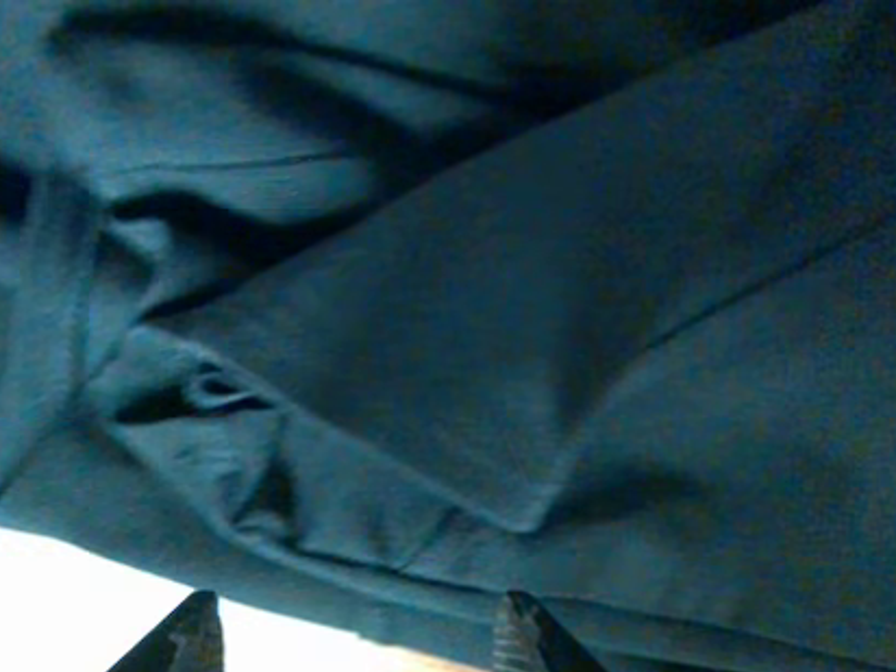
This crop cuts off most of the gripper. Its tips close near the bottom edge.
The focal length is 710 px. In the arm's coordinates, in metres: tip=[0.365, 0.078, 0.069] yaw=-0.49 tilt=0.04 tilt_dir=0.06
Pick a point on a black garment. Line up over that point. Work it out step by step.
Black garment: pixel (505, 294)
Spot straight below the gripper: (353, 461)
Offset right in the image: about 0.026 m
Offset up in the image: about 0.036 m
Image right, in the arm's axes = (cos(yaw), sin(yaw)) = (cos(-0.49), sin(-0.49)) = (0.882, -0.471)
Image up, in the arm's axes = (-sin(yaw), cos(yaw)) = (0.471, 0.882)
Move = offset right * image right + offset up * image up = 0.026 * (0.882, -0.471) + 0.036 * (0.471, 0.882) = (0.040, 0.020) m
Target = tip + move = (0.365, 0.078) + (0.040, 0.020) = (0.405, 0.098) m
Length of the move = sqrt(0.040^2 + 0.020^2) = 0.045 m
Lined up already (within 0.02 m)? 0.045 >= 0.02, so no
